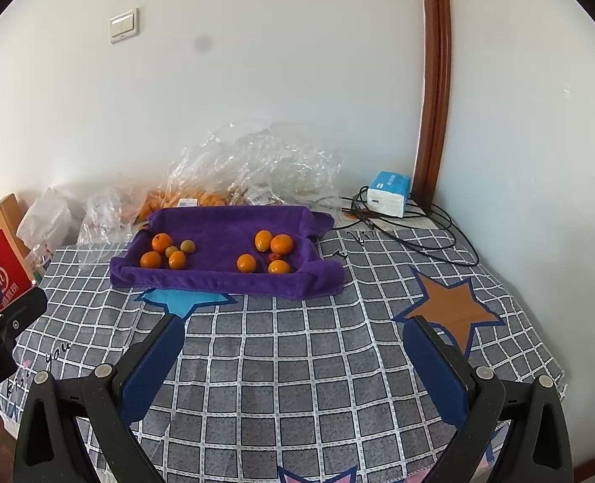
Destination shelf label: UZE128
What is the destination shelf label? UZE128
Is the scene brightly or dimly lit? The scene is brightly lit.
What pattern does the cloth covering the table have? A grid of pale lines with stars
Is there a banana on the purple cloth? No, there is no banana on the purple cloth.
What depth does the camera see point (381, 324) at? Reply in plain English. By my estimate, point (381, 324) is 33 centimeters from the camera.
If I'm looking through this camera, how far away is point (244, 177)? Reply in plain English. The distance from the camera to point (244, 177) is 60 centimeters.
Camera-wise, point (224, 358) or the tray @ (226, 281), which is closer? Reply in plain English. Comparing how far point (224, 358) and the tray @ (226, 281) are from the camera, the nearer is point (224, 358).
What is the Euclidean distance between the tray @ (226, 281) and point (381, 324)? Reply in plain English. A straight line from the tray @ (226, 281) to point (381, 324) would be 23 centimeters long.
